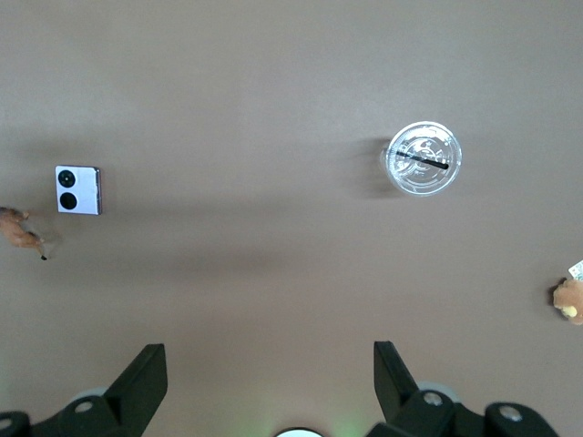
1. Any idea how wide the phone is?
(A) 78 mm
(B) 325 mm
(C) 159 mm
(A)
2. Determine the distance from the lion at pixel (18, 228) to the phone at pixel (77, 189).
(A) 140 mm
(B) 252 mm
(A)
